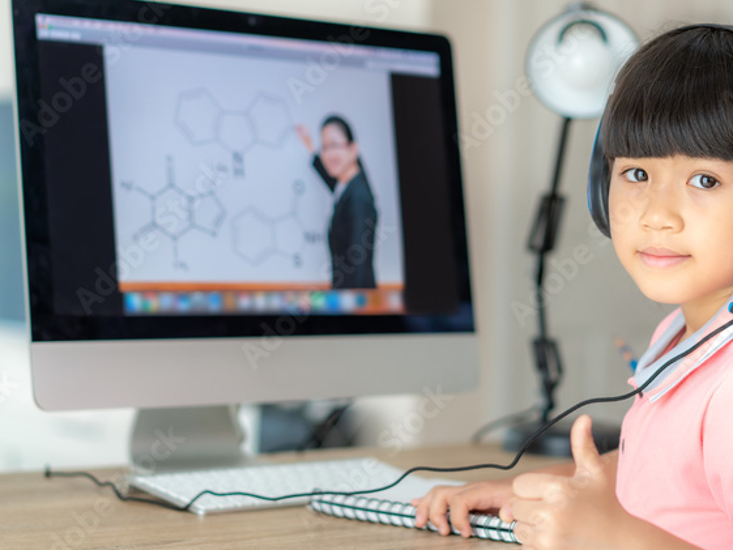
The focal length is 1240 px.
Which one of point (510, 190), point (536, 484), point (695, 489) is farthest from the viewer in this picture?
point (510, 190)

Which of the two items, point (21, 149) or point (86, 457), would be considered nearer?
point (21, 149)

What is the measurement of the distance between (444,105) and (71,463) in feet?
8.08

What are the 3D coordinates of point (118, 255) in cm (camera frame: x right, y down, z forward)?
(-26, -2, 130)

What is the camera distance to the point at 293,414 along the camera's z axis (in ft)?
9.39

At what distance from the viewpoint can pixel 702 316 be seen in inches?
41.3

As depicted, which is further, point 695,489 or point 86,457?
point 86,457

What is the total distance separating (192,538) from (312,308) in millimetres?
424

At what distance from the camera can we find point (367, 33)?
150 cm

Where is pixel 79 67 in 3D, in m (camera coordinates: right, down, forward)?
(-0.29, -0.21, 1.30)

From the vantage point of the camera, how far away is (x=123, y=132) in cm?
132

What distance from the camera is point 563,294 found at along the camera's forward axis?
3163mm

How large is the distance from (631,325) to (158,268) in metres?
2.17

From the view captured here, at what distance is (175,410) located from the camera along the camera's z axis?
1446 mm

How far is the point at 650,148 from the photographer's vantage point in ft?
3.23

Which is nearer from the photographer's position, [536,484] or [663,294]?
[536,484]

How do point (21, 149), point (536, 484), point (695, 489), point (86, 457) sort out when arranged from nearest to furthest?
point (536, 484), point (695, 489), point (21, 149), point (86, 457)

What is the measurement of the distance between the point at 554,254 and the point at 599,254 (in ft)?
0.57

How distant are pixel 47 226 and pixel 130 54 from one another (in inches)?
8.2

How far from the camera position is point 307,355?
4.61 ft

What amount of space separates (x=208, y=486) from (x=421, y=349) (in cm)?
35

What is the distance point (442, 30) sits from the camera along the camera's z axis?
286 cm

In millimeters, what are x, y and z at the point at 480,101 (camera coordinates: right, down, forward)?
(270, -412, 2941)
